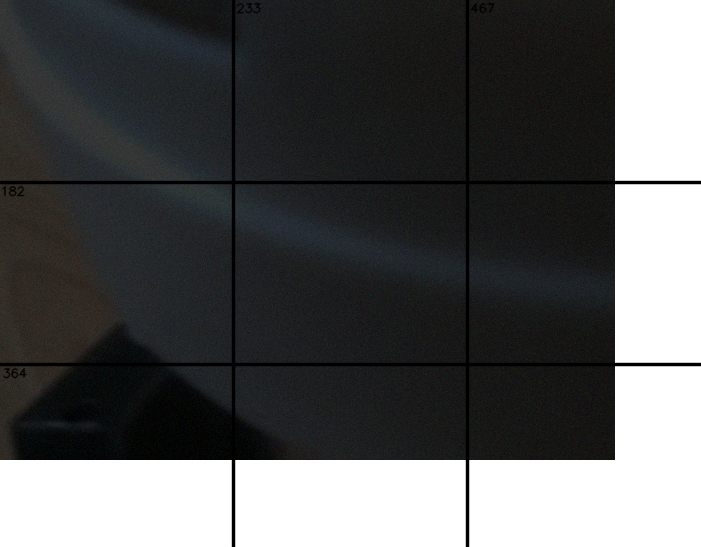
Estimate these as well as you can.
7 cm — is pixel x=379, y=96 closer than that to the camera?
yes
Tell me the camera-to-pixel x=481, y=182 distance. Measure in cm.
3.9 cm
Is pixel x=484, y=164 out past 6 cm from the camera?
no
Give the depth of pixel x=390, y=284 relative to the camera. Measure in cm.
4.3 cm
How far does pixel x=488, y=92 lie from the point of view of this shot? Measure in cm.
3.6 cm
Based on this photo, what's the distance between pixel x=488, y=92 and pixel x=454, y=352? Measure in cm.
1.5 cm
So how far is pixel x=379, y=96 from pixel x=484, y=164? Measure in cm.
0.6 cm
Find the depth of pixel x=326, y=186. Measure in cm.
4.2 cm
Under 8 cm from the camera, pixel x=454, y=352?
yes
